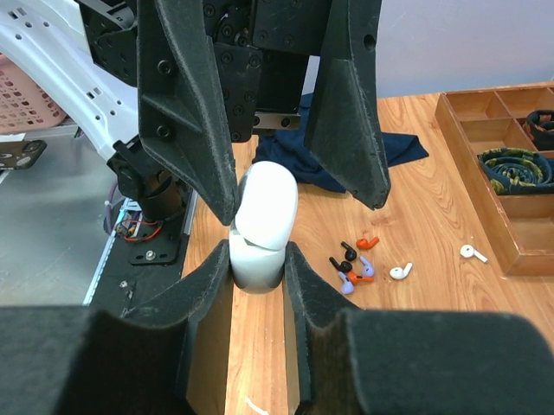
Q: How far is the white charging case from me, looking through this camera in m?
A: 0.115 m.
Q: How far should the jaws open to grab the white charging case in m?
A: 0.020 m.
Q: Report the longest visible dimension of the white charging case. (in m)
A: 0.048 m.
